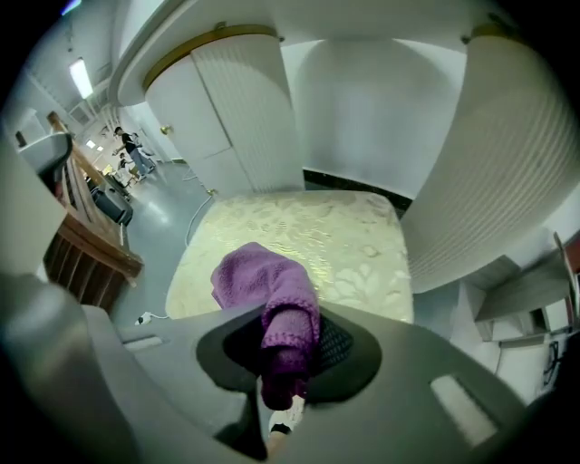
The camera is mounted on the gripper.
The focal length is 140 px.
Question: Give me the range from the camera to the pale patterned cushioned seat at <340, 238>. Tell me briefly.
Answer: About 15.6 cm from the camera.

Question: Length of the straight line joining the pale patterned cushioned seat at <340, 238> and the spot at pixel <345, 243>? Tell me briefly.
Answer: The distance is about 0.8 cm.

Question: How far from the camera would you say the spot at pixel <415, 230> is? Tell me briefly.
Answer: The spot at pixel <415, 230> sits about 30.4 cm away.

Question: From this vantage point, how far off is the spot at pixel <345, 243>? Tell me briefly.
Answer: Roughly 15.2 cm from the viewpoint.

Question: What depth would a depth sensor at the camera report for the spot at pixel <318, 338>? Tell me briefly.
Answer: Its depth is about 7.2 cm.

